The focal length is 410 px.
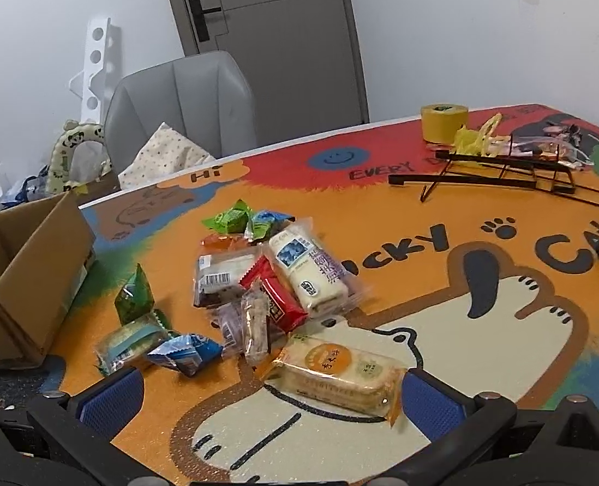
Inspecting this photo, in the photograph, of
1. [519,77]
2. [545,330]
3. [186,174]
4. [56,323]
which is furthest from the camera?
[519,77]

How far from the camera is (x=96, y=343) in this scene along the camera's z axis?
35.6 cm

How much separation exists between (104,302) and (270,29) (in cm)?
186.0

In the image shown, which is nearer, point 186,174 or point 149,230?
point 149,230

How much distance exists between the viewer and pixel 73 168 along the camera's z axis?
169.4cm

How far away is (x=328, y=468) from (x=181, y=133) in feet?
3.760

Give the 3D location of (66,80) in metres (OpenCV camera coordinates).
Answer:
(-1.167, -0.861, 1.732)

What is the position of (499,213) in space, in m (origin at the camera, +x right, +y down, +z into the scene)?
(0.229, -0.037, 0.427)

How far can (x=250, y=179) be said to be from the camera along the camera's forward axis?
24.14 inches

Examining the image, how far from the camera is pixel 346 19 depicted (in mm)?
1910

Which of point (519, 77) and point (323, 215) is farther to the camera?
point (519, 77)

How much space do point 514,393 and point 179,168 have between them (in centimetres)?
108.2

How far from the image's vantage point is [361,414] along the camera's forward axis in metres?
0.255

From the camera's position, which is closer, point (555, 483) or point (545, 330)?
point (555, 483)

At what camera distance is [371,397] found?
244mm

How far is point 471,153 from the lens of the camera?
539 millimetres

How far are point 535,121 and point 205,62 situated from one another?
36.17 inches

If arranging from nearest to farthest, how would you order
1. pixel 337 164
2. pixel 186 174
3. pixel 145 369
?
pixel 145 369
pixel 337 164
pixel 186 174

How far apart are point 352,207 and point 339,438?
0.980 ft

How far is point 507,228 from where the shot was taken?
40.1 cm

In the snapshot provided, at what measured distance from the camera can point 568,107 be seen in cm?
74.5

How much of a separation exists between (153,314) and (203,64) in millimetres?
997

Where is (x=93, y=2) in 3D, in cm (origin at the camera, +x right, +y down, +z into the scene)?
(-97.8, -121.9, 157.3)
